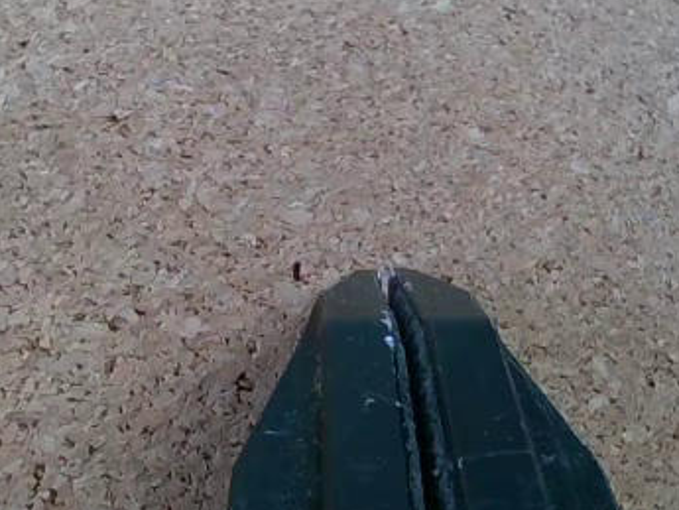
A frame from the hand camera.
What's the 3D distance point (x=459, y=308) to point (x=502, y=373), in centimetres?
1.5 cm

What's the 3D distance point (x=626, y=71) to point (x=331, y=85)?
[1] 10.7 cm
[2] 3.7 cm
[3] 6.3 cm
3

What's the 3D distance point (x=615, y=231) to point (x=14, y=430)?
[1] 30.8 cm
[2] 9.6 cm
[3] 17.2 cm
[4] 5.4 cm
2

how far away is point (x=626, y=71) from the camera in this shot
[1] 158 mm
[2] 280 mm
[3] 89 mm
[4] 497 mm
1

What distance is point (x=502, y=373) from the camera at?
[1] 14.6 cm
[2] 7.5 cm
2

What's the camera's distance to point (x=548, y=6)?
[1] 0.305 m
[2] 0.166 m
2

